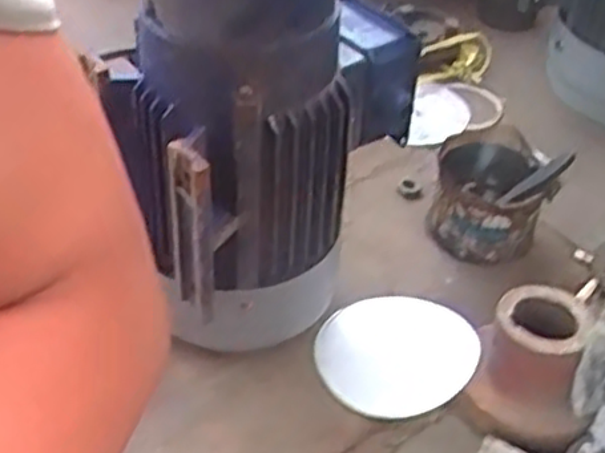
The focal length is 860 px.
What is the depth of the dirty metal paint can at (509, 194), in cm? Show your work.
Edge pixels: (516, 128), (459, 260)
Physical size ≈ 13.3 cm
Apparent size = √((516 − 459)² + (260 − 128)²) = 144 px
Distance = focal length × physical size / apparent size = 860 × 13.3 / 144 = 79.4 cm
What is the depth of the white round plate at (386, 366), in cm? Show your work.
Edge pixels: (313, 355), (481, 355)
Physical size ≈ 13.5 cm
Apparent size = 481 − 313 = 168 px
Distance = focal length × physical size / apparent size = 860 × 13.5 / 168 = 69.1 cm
